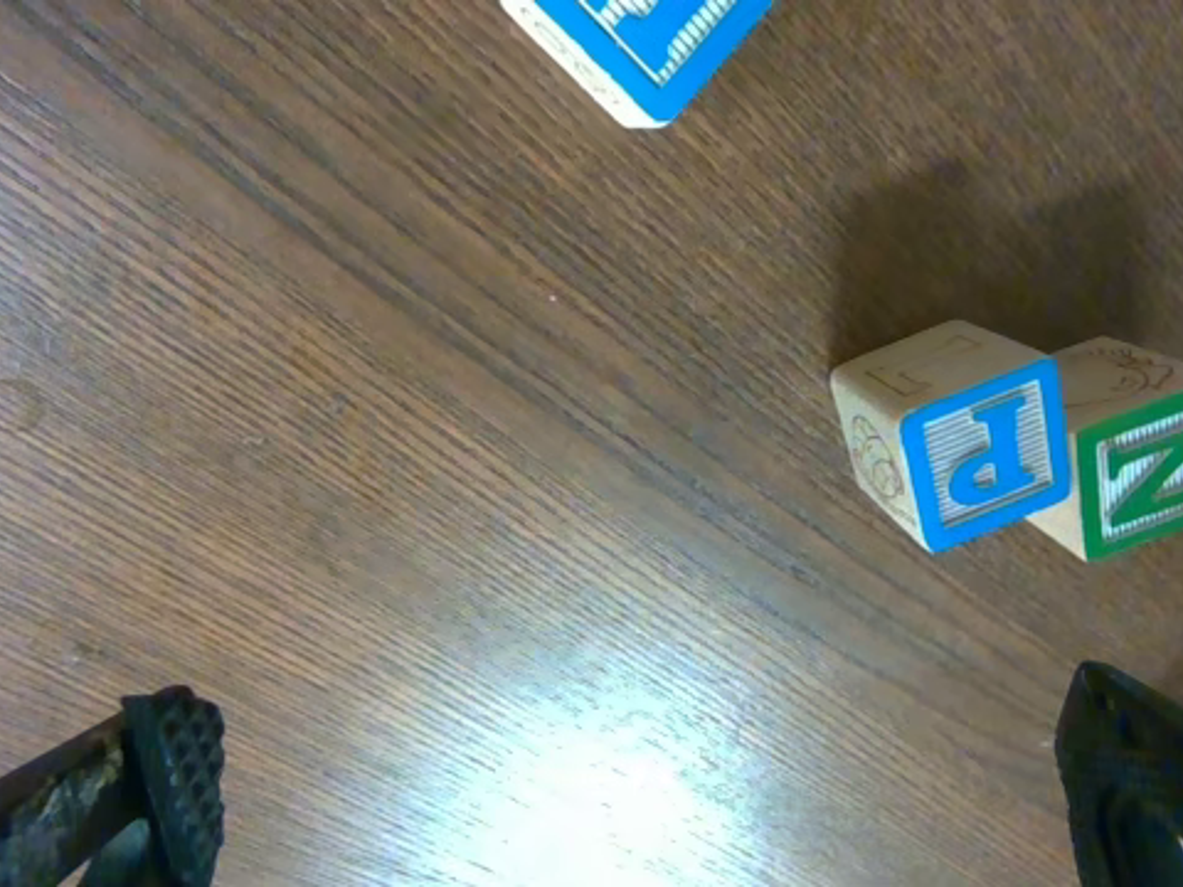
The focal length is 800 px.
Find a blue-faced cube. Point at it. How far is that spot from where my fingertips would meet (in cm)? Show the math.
Where the fingertips would meet: pixel (605, 728), depth ≈ 9.5 cm
Blue-faced cube: pixel (950, 397), depth ≈ 13.7 cm
Forward = object depth - fingertip depth = 13.7 - 9.5 = 4.2 cm
Right of the fingertips ≈ 5.8 cm
Down from the fingertips ≈ -4.2 cm
Straight-line distance = √(forward² + right² + down²) = √(4.2² + 5.8² + (-4.2)²) = 8.3 cm
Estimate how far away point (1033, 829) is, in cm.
22.4
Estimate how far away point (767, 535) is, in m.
0.176
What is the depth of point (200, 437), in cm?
15.0
